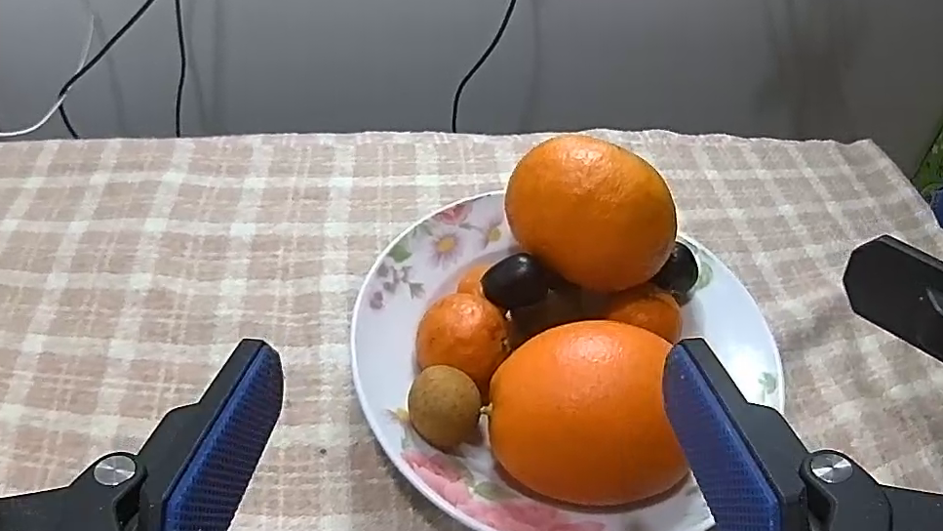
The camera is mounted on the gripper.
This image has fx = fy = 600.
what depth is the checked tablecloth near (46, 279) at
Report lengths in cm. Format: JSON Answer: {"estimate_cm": 24}
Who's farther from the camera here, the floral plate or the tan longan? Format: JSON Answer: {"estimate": "floral plate"}
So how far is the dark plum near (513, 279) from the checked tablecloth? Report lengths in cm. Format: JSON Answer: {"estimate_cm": 23}
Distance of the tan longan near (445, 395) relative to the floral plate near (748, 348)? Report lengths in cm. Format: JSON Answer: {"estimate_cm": 14}
